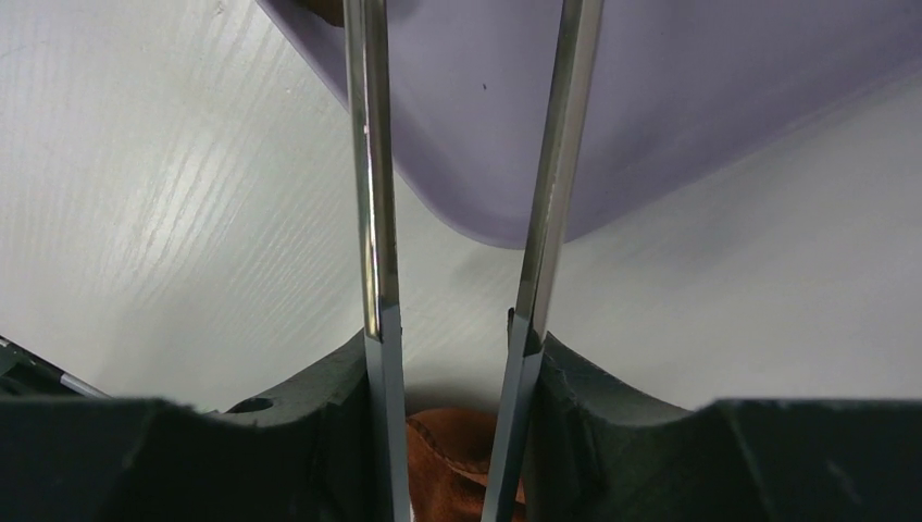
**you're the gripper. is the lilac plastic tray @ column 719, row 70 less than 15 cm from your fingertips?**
Yes.

